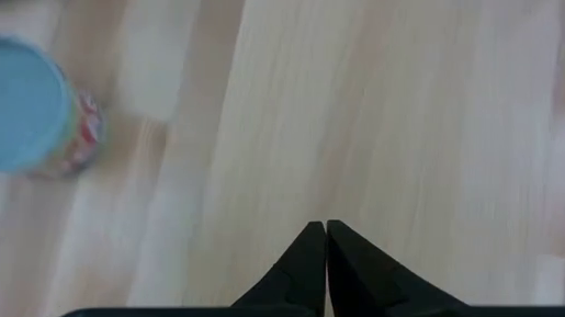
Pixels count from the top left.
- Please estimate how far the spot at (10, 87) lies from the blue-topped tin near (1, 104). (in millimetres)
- 9 mm.
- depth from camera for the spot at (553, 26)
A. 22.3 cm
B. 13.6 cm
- A
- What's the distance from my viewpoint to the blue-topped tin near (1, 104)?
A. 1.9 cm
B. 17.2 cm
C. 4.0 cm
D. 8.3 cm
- B
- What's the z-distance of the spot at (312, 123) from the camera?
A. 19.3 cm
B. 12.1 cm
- A
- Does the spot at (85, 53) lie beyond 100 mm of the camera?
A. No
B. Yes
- B
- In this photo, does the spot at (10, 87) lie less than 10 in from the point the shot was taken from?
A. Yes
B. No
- A
